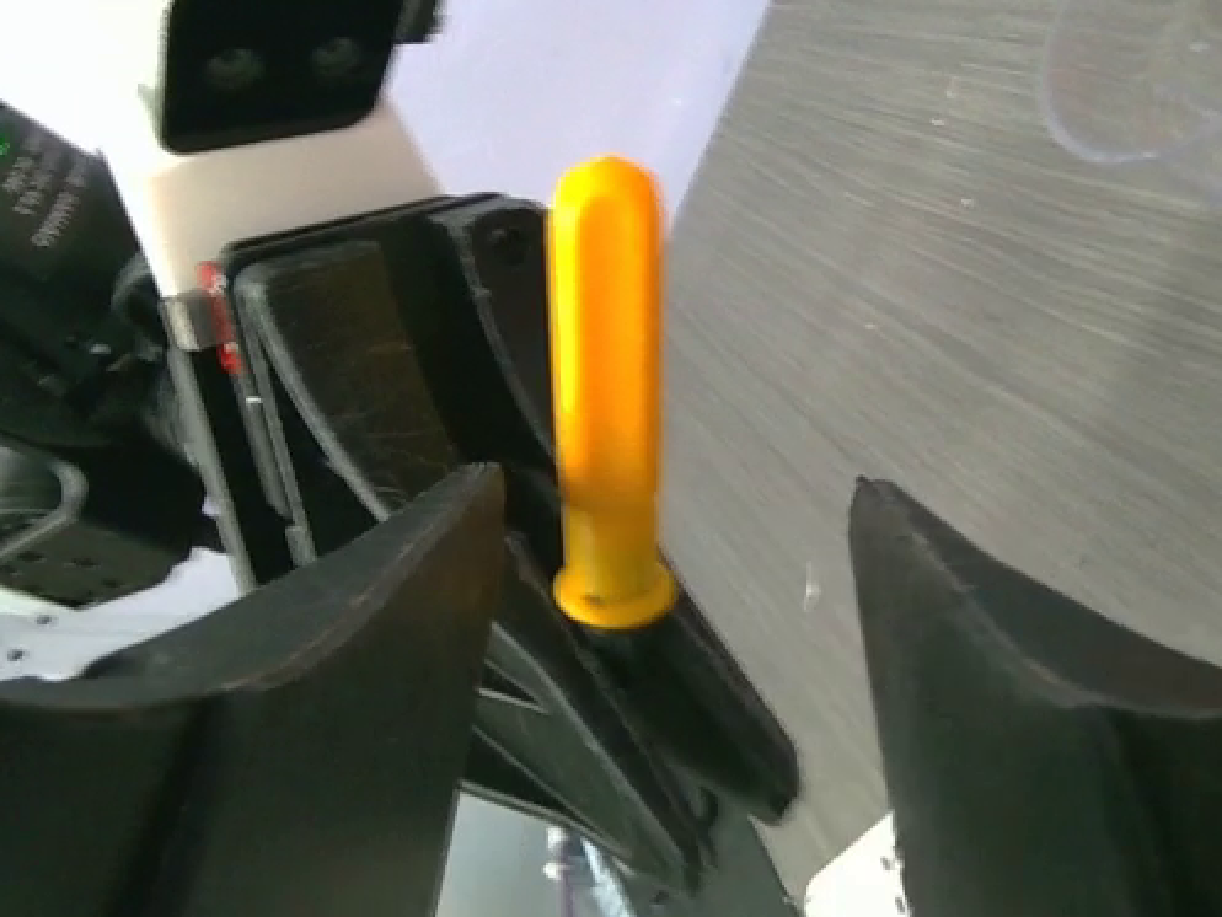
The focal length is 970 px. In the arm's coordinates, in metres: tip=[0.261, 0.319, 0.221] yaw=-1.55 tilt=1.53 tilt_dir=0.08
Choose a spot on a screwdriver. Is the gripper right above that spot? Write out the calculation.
Screwdriver: at (603, 220)
Where the gripper would land: (674, 488)
Gap right in the picture: about 0.029 m (measured parallel to the ground, though from here the point appears left of the landing spot)
Gap up in the picture: about 0.018 m
Picture right, in the arm's axes = (cos(yaw), sin(yaw)) = (cos(-1.55), sin(-1.55)) = (0.021, -1.000)
Picture up, in the arm's axes = (-sin(yaw), cos(yaw)) = (1.000, 0.021)
Move = gap right * picture right + gap up * picture up = 0.029 * (0.021, -1.000) + 0.018 * (1.000, 0.021) = (0.019, -0.029) m
New position = tip + move = (0.261, 0.319) + (0.019, -0.029) = (0.280, 0.290) m
Length of the move = sqrt(0.019^2 + (-0.029)^2) = 0.035 m
Lined up (within 0.02 m)? 0.035 >= 0.02, so no
